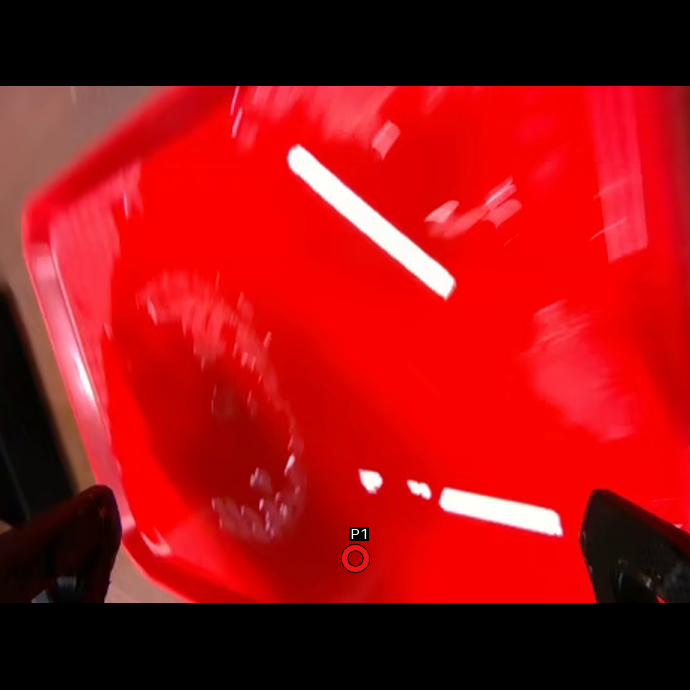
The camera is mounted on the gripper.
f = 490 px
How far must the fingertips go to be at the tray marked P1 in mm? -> I estimate 156mm.
